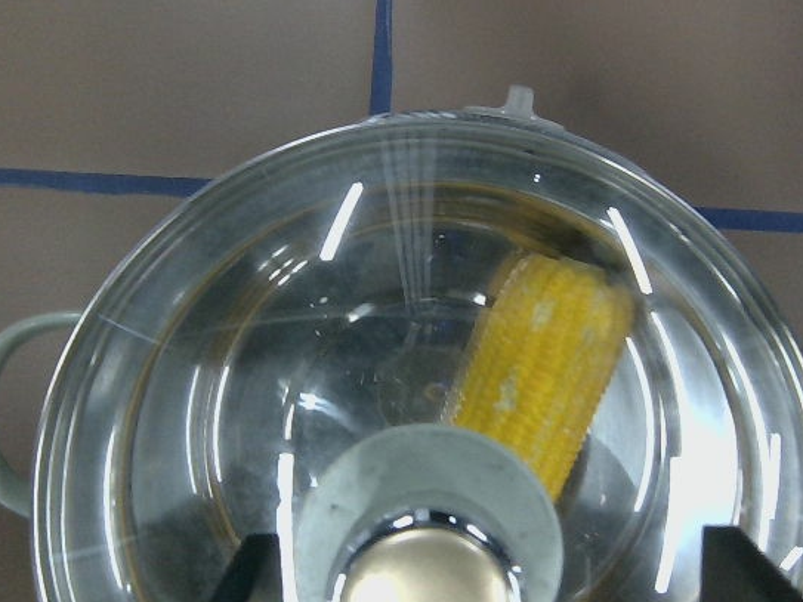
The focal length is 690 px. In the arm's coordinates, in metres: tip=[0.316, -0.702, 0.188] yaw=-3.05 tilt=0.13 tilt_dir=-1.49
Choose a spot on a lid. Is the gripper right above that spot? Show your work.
Lid: at (244, 370)
Going straight down, the gripper lands at: (486, 543)
Gap right in the picture ~ -0.086 m
Gap up in the picture ~ 0.032 m
Picture right, in the arm's axes = (cos(yaw), sin(yaw)) = (cos(-3.05), sin(-3.05)) = (-0.996, -0.091)
Picture up, in the arm's axes = (-sin(yaw), cos(yaw)) = (0.091, -0.996)
Move = gap right * picture right + gap up * picture up = -0.086 * (-0.996, -0.091) + 0.032 * (0.091, -0.996) = (0.089, -0.024) m
New position = tip + move = (0.316, -0.702) + (0.089, -0.024) = (0.405, -0.726) m
Length of the move = sqrt(0.089**2 + (-0.024)**2) = 0.092 m
Lined up (within 0.02 m)? 0.092 >= 0.02, so no
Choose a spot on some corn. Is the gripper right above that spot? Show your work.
Corn: at (546, 346)
Going straight down, the gripper lands at: (486, 543)
Gap right in the picture ~ 0.028 m
Gap up in the picture ~ 0.041 m
Picture right, in the arm's axes = (cos(yaw), sin(yaw)) = (cos(-3.05), sin(-3.05)) = (-0.996, -0.091)
Picture up, in the arm's axes = (-sin(yaw), cos(yaw)) = (0.091, -0.996)
Move = gap right * picture right + gap up * picture up = 0.028 * (-0.996, -0.091) + 0.041 * (0.091, -0.996) = (-0.024, -0.043) m
New position = tip + move = (0.316, -0.702) + (-0.024, -0.043) = (0.292, -0.745) m
Length of the move = sqrt((-0.024)**2 + (-0.043)**2) = 0.049 m
Lined up (within 0.02 m)? 0.049 >= 0.02, so no
